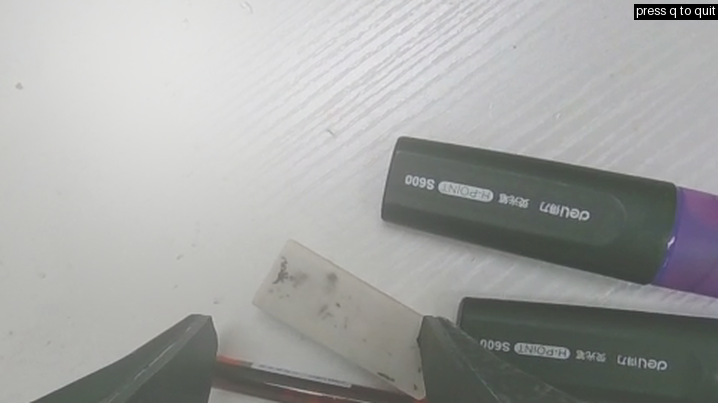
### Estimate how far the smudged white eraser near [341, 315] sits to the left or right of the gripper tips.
0.7 cm right.

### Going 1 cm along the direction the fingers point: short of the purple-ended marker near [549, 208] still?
Yes.

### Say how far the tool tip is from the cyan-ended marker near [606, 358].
7.6 cm.

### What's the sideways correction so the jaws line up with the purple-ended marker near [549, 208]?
6.0 cm right.

